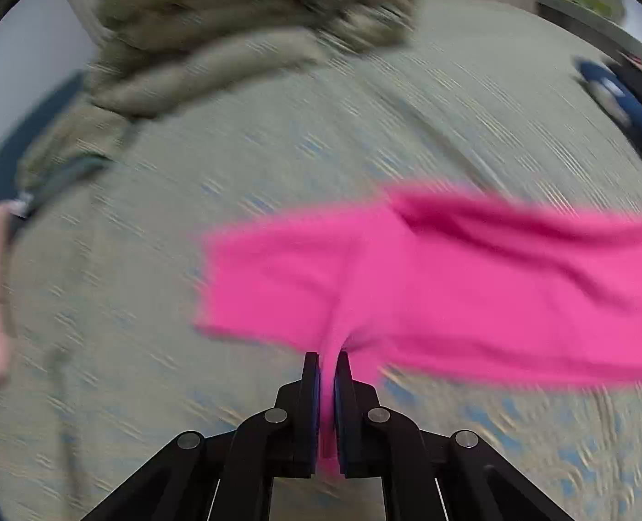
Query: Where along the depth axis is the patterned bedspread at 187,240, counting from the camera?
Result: 11.0 inches
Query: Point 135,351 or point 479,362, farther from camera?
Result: point 135,351
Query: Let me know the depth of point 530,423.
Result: 5.0 inches
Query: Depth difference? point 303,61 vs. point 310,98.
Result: 2.2 inches
